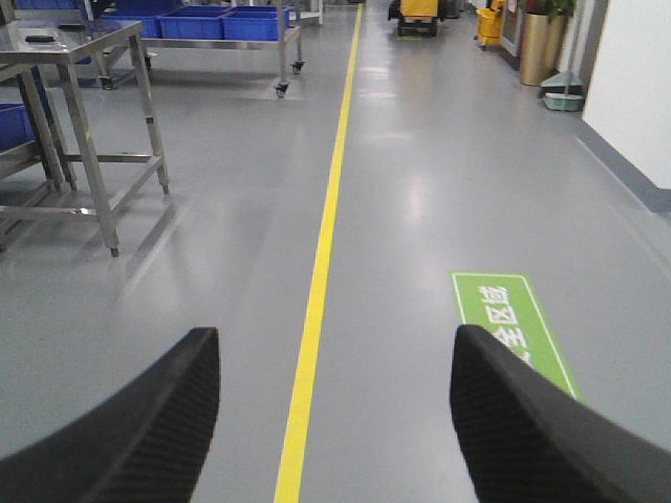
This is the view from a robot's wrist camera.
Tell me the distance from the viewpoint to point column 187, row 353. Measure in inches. I'd say 3.9 in.
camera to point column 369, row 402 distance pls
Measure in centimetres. Close to 143.0 cm.
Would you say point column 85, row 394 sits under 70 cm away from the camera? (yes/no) No
